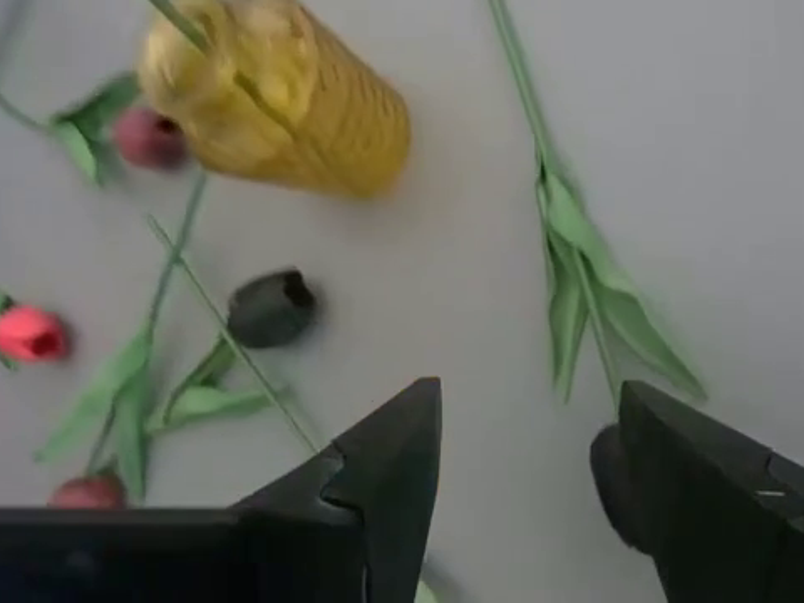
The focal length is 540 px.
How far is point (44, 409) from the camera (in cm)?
37.2
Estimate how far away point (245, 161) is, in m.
0.196
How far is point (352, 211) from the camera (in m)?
0.268
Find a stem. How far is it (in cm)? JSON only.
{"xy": [307, 438], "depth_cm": 27.4}
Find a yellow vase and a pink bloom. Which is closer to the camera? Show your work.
Yellow vase: pixel (292, 119), depth: about 19.0 cm
Pink bloom: pixel (29, 337), depth: about 34.0 cm
Compare the depths: 19.0 < 34.0
Answer: yellow vase
